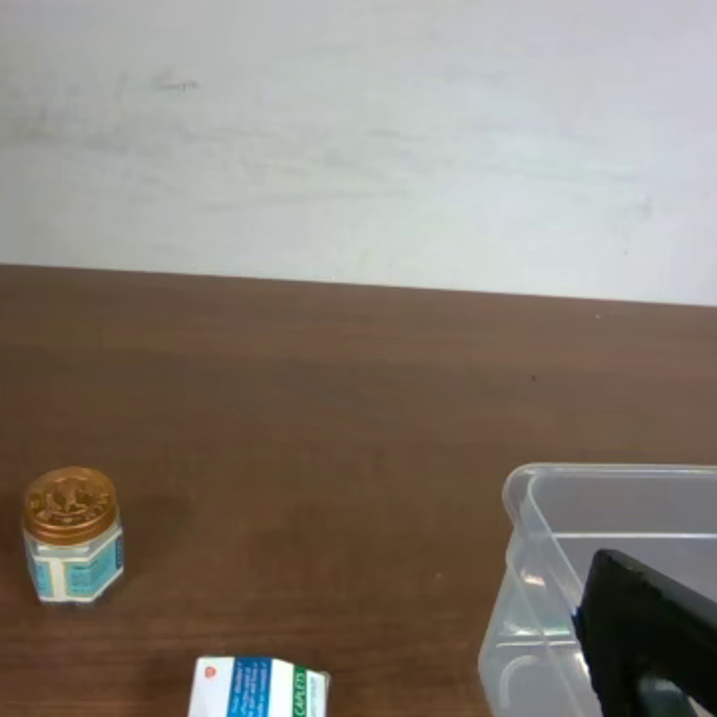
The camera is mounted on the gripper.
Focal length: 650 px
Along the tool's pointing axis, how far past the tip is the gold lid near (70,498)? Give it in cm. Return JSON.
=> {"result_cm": 15.1}
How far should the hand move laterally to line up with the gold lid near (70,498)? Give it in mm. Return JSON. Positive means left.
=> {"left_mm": 87}
